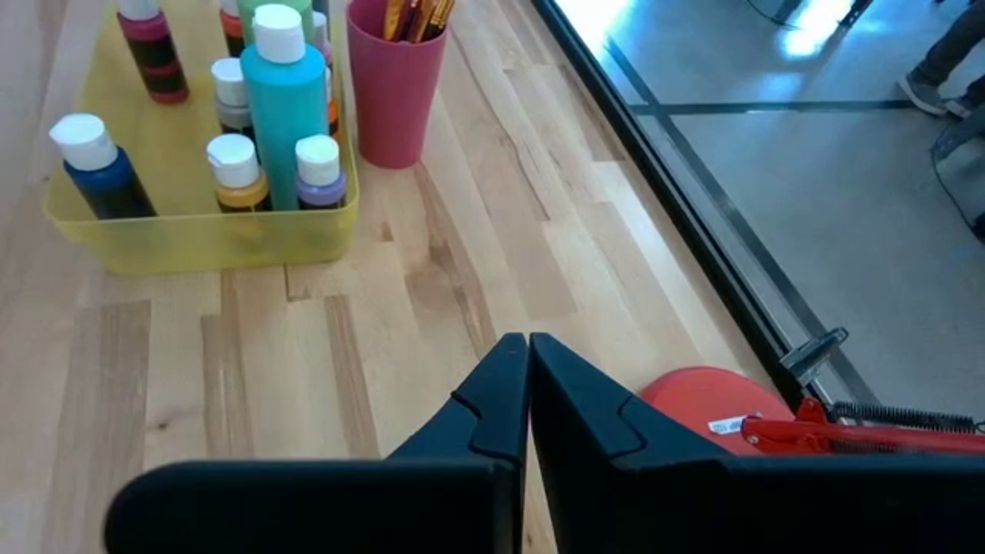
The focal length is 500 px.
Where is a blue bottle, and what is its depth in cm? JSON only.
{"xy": [282, 62], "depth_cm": 29.5}
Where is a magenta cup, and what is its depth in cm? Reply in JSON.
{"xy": [394, 66], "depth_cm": 36.7}
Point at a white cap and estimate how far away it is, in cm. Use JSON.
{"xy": [80, 136], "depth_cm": 28.6}
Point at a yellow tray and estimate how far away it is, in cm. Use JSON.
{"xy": [200, 239], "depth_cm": 33.0}
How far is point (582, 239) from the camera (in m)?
0.457
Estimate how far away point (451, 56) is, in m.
0.582
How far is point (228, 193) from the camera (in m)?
0.314
